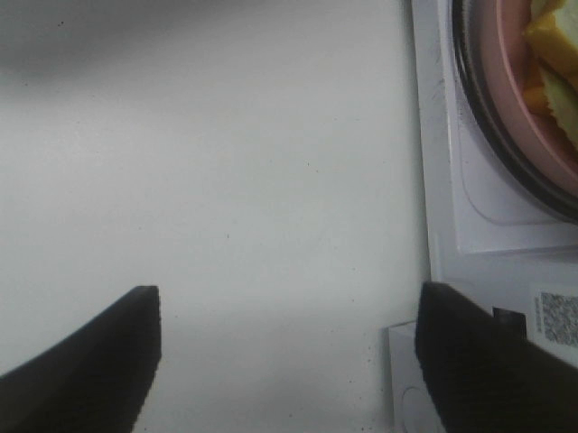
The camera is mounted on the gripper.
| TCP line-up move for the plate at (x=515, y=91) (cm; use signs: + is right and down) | 13.0, -3.8 |
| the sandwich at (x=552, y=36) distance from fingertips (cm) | 22.8 |
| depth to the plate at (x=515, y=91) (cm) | 25.6 |
